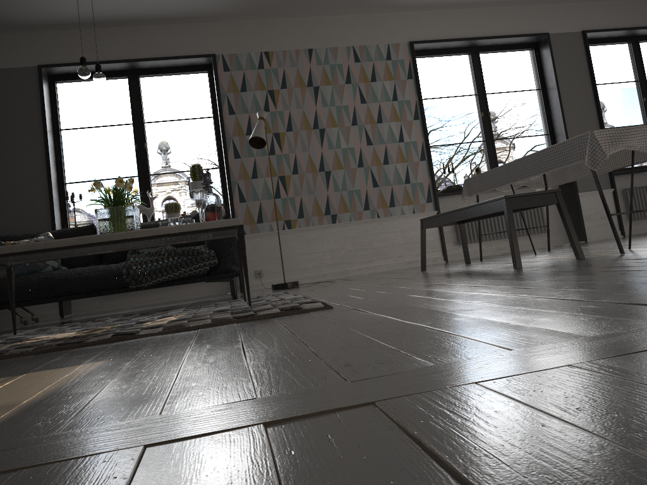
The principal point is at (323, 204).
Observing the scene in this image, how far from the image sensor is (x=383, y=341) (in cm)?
133

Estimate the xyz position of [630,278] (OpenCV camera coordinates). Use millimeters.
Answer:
(1085, 263, 1974)

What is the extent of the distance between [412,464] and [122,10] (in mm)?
5982

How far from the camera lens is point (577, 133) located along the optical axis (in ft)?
22.5

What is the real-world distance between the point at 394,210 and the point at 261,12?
104 inches

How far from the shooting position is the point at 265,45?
6.31m

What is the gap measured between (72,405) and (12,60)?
5.78 metres

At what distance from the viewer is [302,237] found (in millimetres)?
6110

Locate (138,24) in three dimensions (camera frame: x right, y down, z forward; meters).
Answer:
(-2.00, -1.94, 6.03)

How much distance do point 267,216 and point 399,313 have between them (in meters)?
4.30

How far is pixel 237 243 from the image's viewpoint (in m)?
3.75

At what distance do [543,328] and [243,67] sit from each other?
5499 mm

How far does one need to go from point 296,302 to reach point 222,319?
17.1 inches

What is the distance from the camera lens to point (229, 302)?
151 inches

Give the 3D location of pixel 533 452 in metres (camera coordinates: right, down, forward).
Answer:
(0.20, 0.24, 0.54)

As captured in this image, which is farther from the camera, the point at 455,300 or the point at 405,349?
the point at 455,300

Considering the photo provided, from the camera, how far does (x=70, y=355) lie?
78.9 inches

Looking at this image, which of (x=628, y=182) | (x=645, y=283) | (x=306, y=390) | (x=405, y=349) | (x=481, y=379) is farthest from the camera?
(x=628, y=182)

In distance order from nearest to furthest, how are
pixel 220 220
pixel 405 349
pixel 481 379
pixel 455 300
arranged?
pixel 481 379, pixel 405 349, pixel 455 300, pixel 220 220

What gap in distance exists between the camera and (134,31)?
6.07 metres

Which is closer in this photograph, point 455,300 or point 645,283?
point 645,283

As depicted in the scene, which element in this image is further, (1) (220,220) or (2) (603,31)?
(2) (603,31)

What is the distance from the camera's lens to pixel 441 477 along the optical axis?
20.6 inches
